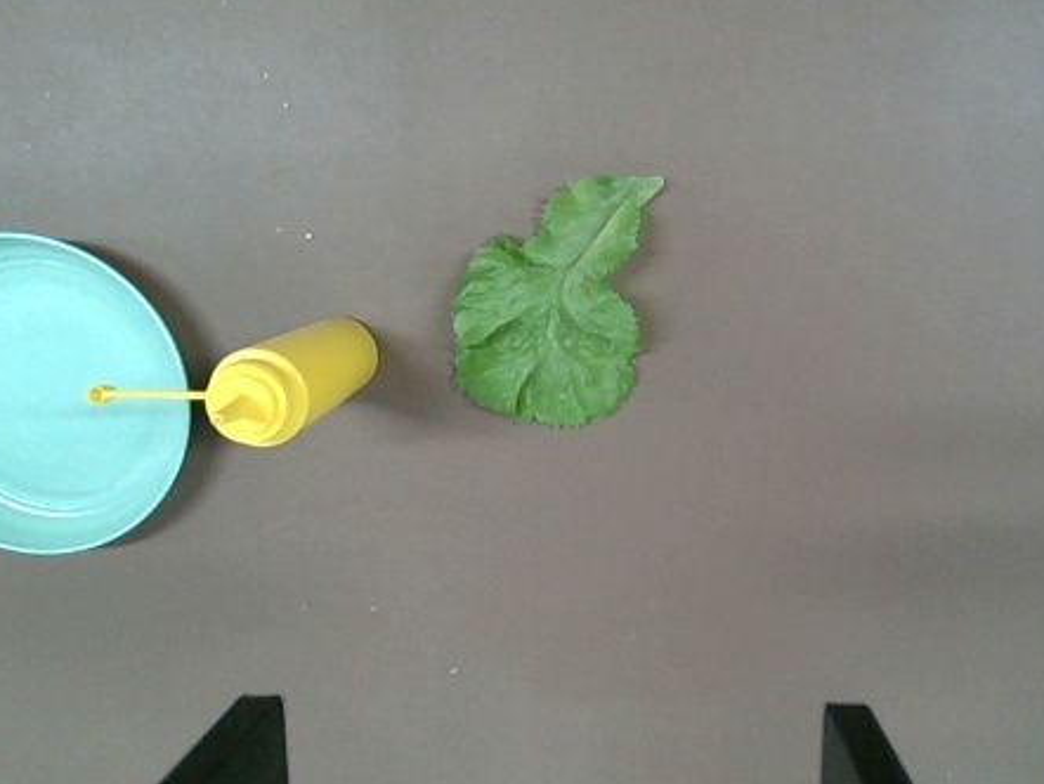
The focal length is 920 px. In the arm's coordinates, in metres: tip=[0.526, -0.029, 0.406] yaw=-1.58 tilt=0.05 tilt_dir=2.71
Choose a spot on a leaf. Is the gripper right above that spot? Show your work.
Leaf: at (546, 334)
Going straight down, the gripper lands at: (611, 382)
Error right in the picture ~ -0.038 m
Error up in the picture ~ 0.031 m
Picture right, in the arm's axes = (cos(yaw), sin(yaw)) = (cos(-1.58), sin(-1.58)) = (-0.009, -1.000)
Picture up, in the arm's axes = (-sin(yaw), cos(yaw)) = (1.000, -0.009)
Move = error right * picture right + error up * picture up = -0.038 * (-0.009, -1.000) + 0.031 * (1.000, -0.009) = (0.031, 0.038) m
New position = tip + move = (0.526, -0.029) + (0.031, 0.038) = (0.557, 0.009) m
Length of the move = sqrt(0.031**2 + 0.038**2) = 0.049 m
Lined up (within 0.02 m)? 0.049 >= 0.02, so no
